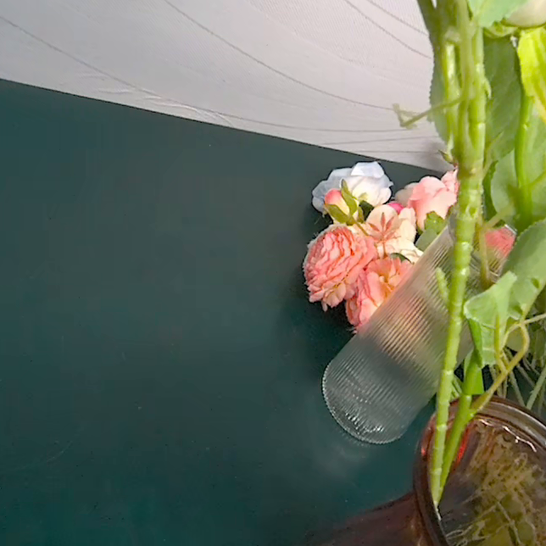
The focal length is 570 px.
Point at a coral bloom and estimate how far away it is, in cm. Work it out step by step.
Location: (338, 253)
Edges: (309, 299), (356, 231)
Size in the image = sqrt((356 - 309)^2 + (299 - 231)^2) = 83 px
True size: about 7.2 cm
Distance = focal length * true size / size in the image = 570 * 7.2 / 83 = 49.4 cm
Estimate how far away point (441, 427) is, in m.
0.222
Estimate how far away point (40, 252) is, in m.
0.486
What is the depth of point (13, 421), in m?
0.397
